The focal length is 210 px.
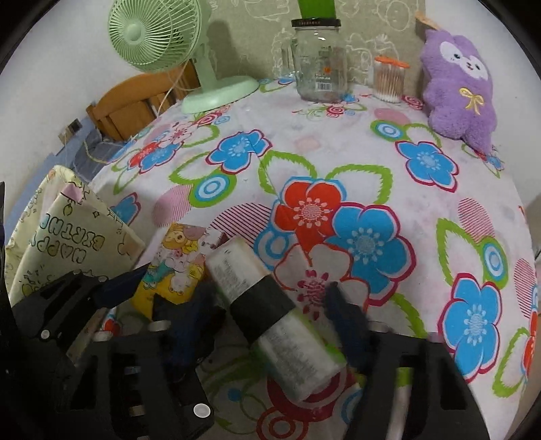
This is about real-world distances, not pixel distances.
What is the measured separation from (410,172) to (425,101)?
17.7 centimetres

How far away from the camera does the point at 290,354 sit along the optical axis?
3.26 inches

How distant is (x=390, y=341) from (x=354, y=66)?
1.470 feet

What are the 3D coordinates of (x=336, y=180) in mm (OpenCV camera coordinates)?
(60, -45, 173)

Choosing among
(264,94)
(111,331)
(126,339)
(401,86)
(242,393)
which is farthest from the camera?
(264,94)

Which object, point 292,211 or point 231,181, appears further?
point 231,181

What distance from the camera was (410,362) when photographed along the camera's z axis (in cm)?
5.5

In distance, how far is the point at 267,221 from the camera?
162 mm

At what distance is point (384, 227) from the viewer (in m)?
0.140

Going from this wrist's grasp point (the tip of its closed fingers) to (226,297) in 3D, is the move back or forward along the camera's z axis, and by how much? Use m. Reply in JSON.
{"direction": "back", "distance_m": 0.025}

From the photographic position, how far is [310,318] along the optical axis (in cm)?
11.7

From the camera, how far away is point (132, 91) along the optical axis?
20.47 inches

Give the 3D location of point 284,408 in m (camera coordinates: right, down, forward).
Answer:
(0.009, 0.101, 0.088)

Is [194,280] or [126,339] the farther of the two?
[194,280]

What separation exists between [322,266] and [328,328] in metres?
0.041

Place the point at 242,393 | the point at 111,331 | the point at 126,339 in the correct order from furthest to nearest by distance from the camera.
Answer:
the point at 111,331 → the point at 242,393 → the point at 126,339

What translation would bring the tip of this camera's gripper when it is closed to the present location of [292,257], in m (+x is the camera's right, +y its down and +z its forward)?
(0.015, -0.019, 0.012)

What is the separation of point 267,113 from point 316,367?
0.992 feet

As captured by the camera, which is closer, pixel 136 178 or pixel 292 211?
pixel 292 211

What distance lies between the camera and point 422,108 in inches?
9.41

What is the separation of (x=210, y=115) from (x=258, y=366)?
36.0cm

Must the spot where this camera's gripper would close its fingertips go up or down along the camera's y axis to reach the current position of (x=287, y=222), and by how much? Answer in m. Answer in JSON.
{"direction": "up", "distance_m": 0.043}

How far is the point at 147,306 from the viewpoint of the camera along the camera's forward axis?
0.112 meters

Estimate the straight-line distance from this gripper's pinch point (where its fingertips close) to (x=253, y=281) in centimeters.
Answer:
3.0

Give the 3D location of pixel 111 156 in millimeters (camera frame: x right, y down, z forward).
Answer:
(-702, -334, 687)

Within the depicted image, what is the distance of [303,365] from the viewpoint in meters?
0.079

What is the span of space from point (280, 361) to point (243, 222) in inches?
4.33
